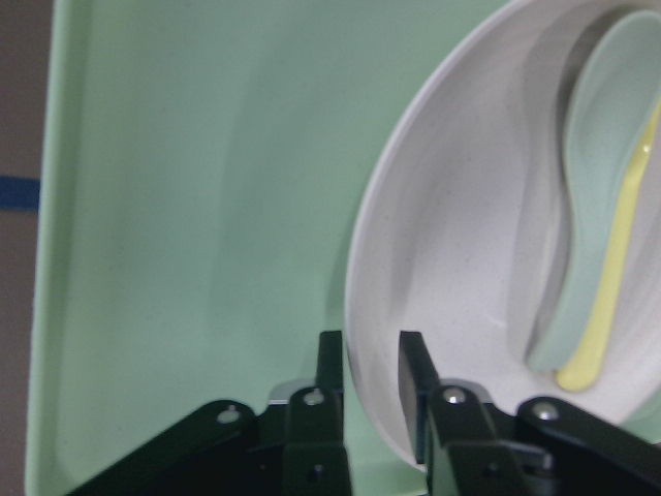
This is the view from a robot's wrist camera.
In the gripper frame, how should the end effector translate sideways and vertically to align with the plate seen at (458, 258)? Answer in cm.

right by 3.3 centimetres, up by 2.8 centimetres

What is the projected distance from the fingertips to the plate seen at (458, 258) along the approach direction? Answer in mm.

about 32 millimetres

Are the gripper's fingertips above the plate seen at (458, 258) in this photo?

no

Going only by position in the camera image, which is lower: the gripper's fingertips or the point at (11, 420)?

the point at (11, 420)

